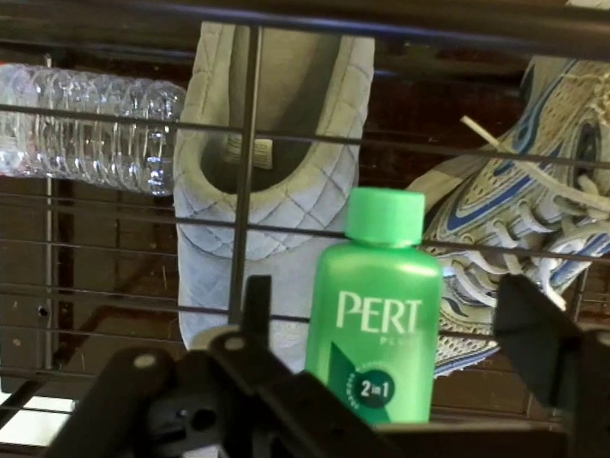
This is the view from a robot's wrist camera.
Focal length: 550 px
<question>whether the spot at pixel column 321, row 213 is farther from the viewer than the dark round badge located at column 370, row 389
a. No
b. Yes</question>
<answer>b</answer>
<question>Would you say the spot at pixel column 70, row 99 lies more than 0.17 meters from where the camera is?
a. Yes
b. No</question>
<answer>a</answer>
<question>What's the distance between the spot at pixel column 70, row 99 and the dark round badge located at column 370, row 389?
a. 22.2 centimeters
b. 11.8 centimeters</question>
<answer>a</answer>
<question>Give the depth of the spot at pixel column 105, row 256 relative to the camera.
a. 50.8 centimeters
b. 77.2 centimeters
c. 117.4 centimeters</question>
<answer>a</answer>
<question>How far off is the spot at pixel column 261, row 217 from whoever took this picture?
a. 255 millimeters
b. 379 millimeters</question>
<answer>a</answer>
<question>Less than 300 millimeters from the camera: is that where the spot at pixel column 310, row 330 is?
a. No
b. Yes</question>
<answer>b</answer>
